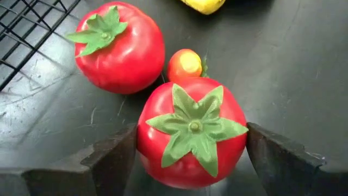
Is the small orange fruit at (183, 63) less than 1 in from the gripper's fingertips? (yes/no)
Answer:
No
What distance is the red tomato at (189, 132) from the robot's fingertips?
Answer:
2.0 cm
